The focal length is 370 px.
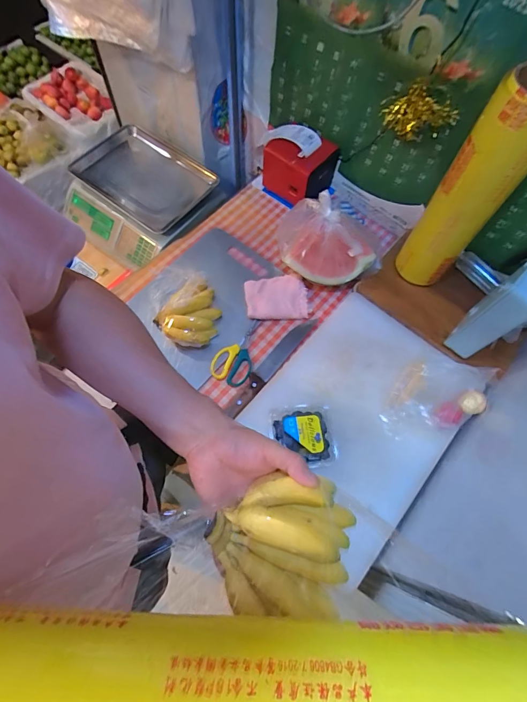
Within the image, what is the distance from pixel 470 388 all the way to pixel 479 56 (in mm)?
500

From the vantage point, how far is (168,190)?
1.018m

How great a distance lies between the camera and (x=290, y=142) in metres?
0.768

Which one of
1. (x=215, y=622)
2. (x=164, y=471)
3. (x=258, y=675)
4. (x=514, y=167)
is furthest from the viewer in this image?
(x=164, y=471)

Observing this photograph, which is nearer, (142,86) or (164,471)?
(164,471)

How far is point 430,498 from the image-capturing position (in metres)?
0.602

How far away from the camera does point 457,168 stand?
534 mm

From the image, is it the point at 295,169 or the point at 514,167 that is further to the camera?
the point at 295,169

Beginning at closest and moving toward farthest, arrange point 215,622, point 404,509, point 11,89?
point 215,622 → point 404,509 → point 11,89

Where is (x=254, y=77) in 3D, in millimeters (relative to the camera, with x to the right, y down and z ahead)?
(-22, -628, 847)

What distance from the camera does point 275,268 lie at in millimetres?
810

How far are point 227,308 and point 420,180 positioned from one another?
464 mm

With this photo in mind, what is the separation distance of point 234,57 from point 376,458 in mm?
907

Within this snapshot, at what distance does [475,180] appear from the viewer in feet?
1.706

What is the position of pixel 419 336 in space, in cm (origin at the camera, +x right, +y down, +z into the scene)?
(30.3, -2.8, 71.6)

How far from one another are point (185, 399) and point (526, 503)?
20.76 inches

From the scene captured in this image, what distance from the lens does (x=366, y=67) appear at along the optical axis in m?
0.642

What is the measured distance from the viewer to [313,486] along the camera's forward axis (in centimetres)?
33.5

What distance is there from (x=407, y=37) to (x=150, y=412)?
0.687 meters

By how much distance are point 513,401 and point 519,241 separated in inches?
12.11

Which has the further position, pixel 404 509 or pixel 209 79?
pixel 209 79

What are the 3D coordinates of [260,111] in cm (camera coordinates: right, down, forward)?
(-0.9, -58.7, 90.1)

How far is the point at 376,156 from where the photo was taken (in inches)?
29.78
